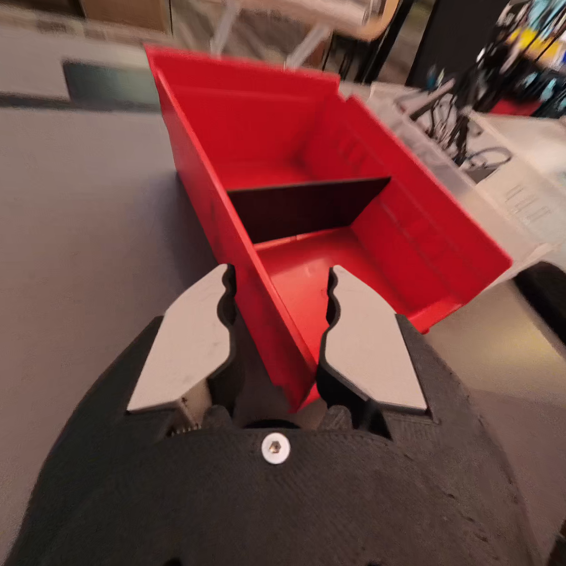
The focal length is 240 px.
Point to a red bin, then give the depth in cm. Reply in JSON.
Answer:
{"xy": [398, 214], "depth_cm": 25.9}

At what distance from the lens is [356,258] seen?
0.29m

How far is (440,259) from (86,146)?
1.282 ft

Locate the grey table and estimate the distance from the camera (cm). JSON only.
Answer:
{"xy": [76, 214], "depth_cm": 21.6}

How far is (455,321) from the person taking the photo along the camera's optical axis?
29.3 centimetres

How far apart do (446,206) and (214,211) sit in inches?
8.31

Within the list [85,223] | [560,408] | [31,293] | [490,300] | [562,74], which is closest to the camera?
[31,293]

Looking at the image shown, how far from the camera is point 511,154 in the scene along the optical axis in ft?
1.14

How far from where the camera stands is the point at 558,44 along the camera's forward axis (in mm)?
2841

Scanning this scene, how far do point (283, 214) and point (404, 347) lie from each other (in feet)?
0.57

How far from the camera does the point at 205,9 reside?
2542 millimetres

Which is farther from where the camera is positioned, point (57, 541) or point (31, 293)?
point (31, 293)

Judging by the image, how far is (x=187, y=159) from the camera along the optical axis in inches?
7.39

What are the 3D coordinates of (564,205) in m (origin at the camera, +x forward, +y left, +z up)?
(0.314, -0.372, 0.102)

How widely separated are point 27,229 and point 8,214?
0.02 metres

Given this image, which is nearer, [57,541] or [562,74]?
[57,541]

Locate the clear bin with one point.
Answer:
(520, 196)

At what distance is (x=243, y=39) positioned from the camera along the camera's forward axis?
244.0 centimetres

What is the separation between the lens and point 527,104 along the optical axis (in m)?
3.41

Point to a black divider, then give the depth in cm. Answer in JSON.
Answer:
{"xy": [300, 205], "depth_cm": 22.5}

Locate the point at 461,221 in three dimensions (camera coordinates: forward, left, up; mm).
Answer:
(216, -163, 56)
